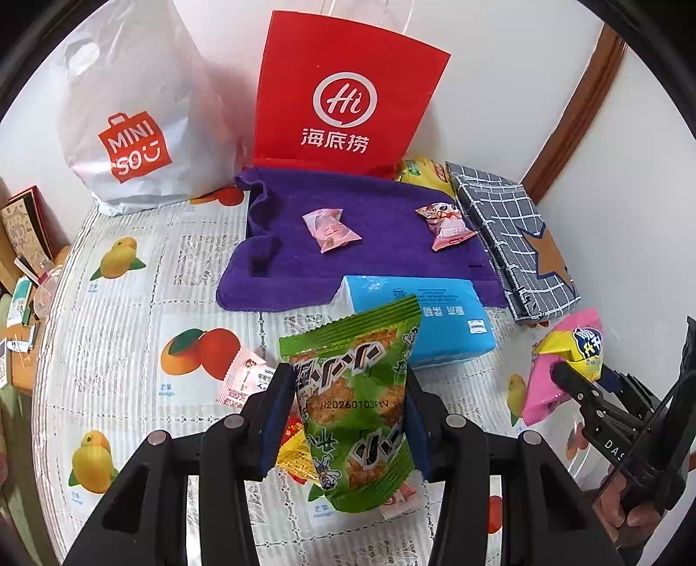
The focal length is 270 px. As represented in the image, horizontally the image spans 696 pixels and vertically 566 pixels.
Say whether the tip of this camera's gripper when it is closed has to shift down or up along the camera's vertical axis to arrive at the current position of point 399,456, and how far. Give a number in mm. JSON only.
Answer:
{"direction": "down", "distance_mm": 29}

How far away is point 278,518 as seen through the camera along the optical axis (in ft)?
0.528

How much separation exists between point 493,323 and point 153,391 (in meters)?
0.418

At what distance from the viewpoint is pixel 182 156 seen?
0.247 meters

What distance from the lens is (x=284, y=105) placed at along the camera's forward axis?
0.269 metres

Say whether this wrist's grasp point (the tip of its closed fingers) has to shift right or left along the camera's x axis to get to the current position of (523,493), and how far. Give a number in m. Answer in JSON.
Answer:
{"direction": "right", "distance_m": 0.047}

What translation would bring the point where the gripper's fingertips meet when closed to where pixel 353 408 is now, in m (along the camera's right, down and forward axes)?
(0.004, 0.003, -0.039)

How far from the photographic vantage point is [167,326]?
0.738 feet

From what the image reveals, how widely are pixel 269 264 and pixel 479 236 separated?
1.128 ft

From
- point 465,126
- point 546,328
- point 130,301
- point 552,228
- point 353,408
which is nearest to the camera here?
point 353,408

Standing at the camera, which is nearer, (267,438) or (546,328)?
(267,438)

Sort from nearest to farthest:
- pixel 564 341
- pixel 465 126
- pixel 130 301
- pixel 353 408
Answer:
pixel 353 408 < pixel 564 341 < pixel 130 301 < pixel 465 126

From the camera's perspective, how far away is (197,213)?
0.308 m

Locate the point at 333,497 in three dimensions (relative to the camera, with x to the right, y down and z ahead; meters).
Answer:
(-0.005, 0.085, 0.094)

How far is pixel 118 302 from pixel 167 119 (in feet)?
0.697

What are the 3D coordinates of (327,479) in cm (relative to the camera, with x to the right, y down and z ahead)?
(-0.7, 7.3, 9.2)

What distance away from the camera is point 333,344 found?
104mm

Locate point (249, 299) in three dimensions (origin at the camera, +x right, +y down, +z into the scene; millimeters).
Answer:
(-91, -3, 248)

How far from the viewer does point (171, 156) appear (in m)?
0.239

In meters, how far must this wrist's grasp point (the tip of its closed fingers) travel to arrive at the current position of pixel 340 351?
0.034

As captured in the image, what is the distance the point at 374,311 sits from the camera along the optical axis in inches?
4.21

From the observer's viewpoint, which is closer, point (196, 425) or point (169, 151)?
point (196, 425)

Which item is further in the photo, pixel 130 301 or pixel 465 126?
pixel 465 126

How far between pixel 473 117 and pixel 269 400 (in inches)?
24.27

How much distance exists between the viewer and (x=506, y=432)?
0.815ft

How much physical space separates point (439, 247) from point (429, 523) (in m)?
0.345

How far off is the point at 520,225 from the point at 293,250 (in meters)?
0.476
